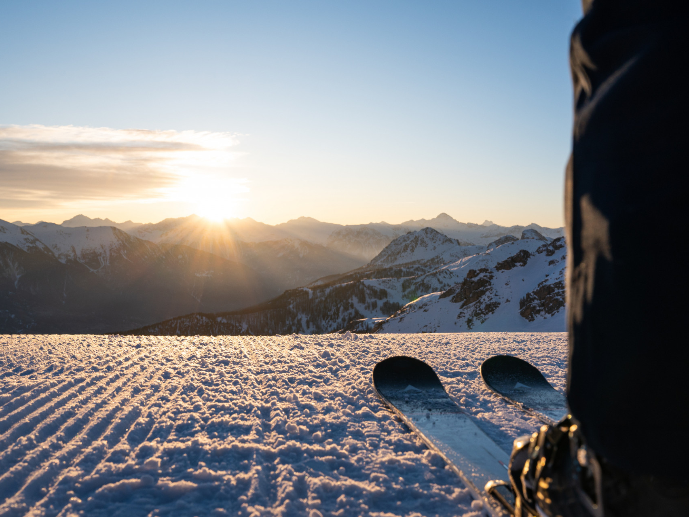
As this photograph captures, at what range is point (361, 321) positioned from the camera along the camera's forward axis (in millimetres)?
58795

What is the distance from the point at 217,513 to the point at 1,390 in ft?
9.46

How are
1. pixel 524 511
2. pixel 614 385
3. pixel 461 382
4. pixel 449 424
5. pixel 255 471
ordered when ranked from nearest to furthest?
pixel 614 385, pixel 524 511, pixel 255 471, pixel 449 424, pixel 461 382

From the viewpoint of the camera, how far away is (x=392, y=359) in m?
3.84

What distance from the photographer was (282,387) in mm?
3624

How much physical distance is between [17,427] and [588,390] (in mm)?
3271

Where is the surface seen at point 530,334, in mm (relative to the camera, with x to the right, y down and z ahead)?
(3582, 1469, 7755)

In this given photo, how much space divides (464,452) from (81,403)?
284 cm

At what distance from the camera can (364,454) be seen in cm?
229

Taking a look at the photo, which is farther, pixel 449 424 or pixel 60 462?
pixel 449 424

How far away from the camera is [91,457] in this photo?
7.26 ft

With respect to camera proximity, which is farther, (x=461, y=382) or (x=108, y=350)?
(x=108, y=350)

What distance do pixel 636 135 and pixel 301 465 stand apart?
2114 mm

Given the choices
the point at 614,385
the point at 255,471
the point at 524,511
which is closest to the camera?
the point at 614,385

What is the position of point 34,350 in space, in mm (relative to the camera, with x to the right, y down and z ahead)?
(-4029, 1203, 5100)

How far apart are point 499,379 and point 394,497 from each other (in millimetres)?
2239

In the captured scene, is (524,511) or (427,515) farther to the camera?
(427,515)

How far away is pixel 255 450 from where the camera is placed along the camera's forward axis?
2.34 meters

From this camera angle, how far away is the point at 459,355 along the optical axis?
5.27m

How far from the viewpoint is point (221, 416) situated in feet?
9.42

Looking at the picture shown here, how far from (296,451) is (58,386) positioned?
257 cm

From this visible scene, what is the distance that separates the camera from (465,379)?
4041mm

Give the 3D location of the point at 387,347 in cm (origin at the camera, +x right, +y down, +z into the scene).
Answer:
(64, 132, 587)
